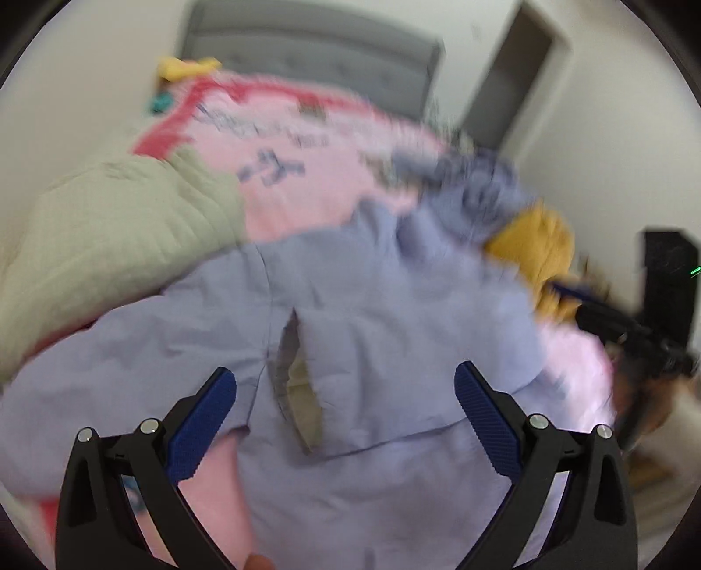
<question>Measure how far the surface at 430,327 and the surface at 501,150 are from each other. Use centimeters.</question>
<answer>Best guess: 292.8 cm.</answer>
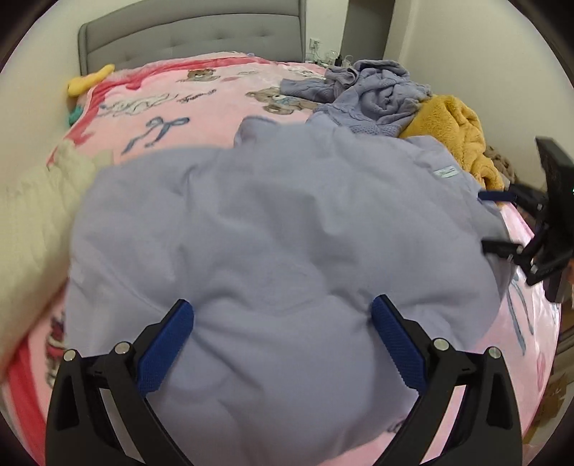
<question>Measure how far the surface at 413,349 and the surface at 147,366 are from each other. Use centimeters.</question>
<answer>Best guess: 10.0 cm.</answer>
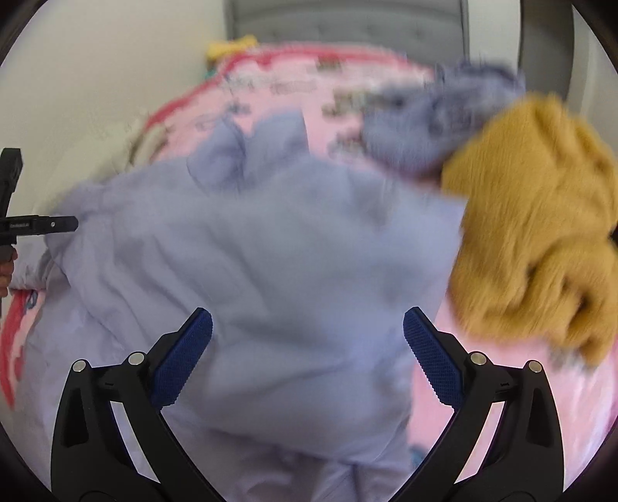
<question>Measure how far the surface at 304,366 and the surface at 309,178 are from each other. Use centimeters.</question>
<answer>Best guess: 17.0 cm.</answer>
